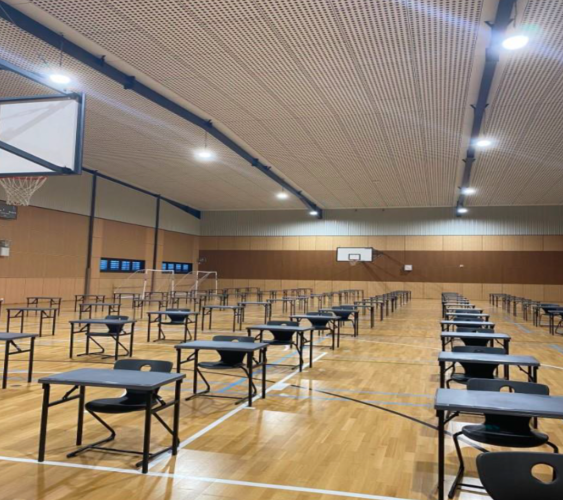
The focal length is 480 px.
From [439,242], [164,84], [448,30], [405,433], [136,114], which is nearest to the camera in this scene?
[405,433]

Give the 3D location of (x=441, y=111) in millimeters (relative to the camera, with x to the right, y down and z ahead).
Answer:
(3914, -3400, 11912)

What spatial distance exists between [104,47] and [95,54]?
0.82 metres

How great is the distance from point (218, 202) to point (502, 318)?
17.1 meters

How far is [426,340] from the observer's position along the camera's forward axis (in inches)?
448

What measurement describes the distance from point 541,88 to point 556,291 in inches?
796

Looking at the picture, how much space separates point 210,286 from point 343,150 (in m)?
18.8

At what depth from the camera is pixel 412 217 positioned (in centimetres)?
2913

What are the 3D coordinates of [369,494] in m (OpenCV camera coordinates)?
(0.60, 1.66, 3.27)

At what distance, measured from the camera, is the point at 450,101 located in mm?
11287

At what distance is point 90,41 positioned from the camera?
897cm

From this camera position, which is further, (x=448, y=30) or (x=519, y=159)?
(x=519, y=159)

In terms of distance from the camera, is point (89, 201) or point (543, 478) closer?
point (543, 478)

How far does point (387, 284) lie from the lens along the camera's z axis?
2948 centimetres

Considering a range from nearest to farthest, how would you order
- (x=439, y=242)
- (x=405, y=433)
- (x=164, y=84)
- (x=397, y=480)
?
(x=397, y=480) < (x=405, y=433) < (x=164, y=84) < (x=439, y=242)

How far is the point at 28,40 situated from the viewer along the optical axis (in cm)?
877

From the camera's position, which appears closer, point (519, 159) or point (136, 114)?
point (136, 114)

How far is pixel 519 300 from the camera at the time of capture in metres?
20.1

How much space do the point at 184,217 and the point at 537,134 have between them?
21668 millimetres

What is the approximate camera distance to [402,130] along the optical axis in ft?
44.2

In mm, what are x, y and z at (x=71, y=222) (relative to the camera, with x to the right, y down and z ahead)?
(-9245, -1218, 21090)

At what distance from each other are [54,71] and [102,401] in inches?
336

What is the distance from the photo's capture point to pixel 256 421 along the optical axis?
4.89 m
